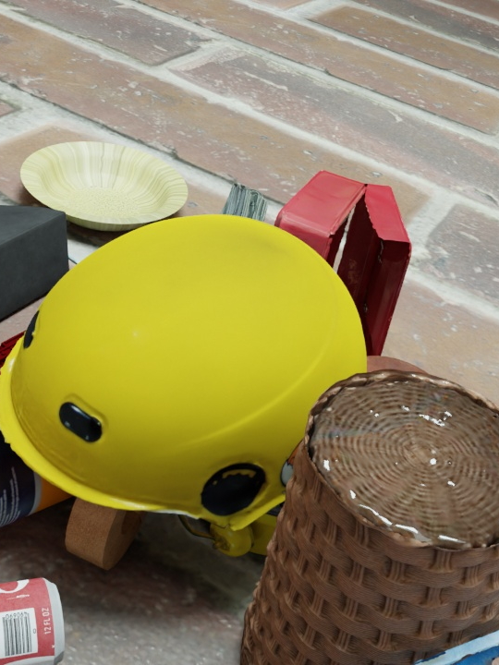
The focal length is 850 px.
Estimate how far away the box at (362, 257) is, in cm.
79.4
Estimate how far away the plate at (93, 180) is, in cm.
95.2
